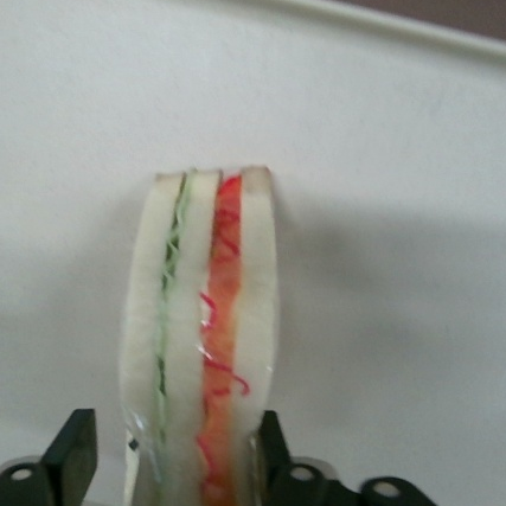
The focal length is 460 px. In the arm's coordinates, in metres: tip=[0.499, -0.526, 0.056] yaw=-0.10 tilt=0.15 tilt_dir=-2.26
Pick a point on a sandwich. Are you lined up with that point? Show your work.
Sandwich: pixel (203, 359)
Where the gripper would land: (177, 429)
Gap right in the image ≈ 0.012 m
Gap up in the image ≈ 0.035 m
Image right, in the arm's axes = (cos(yaw), sin(yaw)) = (cos(-0.10), sin(-0.10)) = (0.995, -0.100)
Image up, in the arm's axes = (-sin(yaw), cos(yaw)) = (0.100, 0.995)
Move = gap right × image right + gap up × image up = 0.012 × (0.995, -0.100) + 0.035 × (0.100, 0.995) = (0.015, 0.034) m
Goal = tip + move = (0.499, -0.526) + (0.015, 0.034) = (0.514, -0.492) m
Distance to move = √(0.015² + 0.034²) = 0.037 m
Lined up (within 0.02 m)? 0.037 ≥ 0.02, so no
